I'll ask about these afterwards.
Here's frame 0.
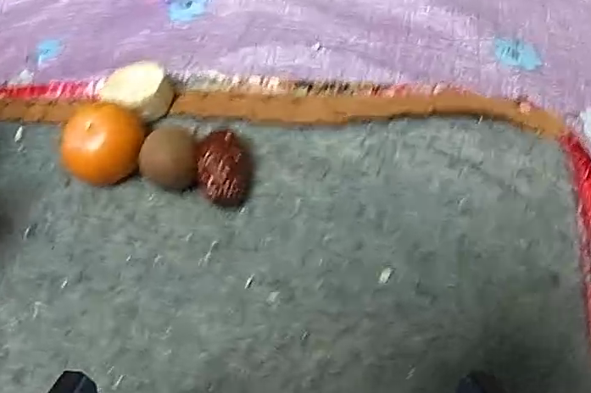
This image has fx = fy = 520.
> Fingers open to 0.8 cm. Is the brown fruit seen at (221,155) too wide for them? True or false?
True
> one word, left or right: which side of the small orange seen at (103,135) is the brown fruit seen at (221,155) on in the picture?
Right
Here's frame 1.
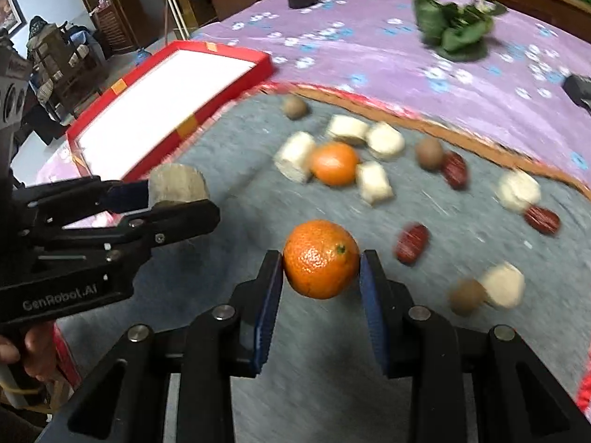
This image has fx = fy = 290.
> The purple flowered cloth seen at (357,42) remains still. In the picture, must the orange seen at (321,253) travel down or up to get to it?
Up
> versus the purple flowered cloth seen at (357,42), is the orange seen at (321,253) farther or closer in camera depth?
Closer
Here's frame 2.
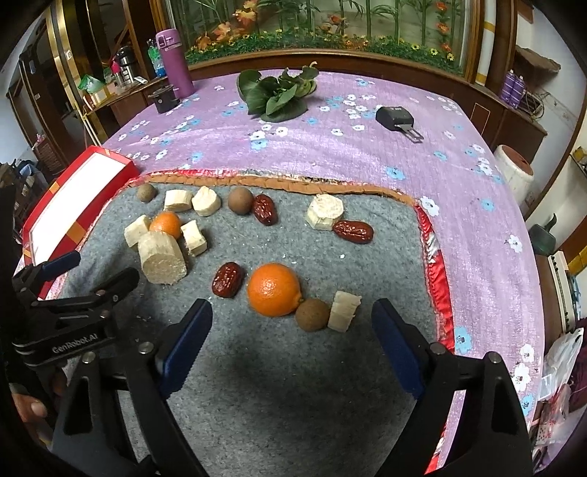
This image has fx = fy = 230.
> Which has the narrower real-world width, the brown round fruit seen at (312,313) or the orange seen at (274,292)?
The brown round fruit
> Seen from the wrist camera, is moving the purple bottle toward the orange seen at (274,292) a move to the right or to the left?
Right
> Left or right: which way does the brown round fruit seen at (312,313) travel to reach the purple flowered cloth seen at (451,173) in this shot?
Right
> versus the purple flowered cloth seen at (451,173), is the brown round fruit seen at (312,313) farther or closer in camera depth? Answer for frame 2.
Closer
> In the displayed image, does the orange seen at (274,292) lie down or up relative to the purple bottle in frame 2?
Down
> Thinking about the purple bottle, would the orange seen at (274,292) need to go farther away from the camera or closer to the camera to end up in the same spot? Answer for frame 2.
Farther
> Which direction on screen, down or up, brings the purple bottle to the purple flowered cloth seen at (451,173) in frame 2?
Down
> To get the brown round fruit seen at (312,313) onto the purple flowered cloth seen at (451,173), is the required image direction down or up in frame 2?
Up
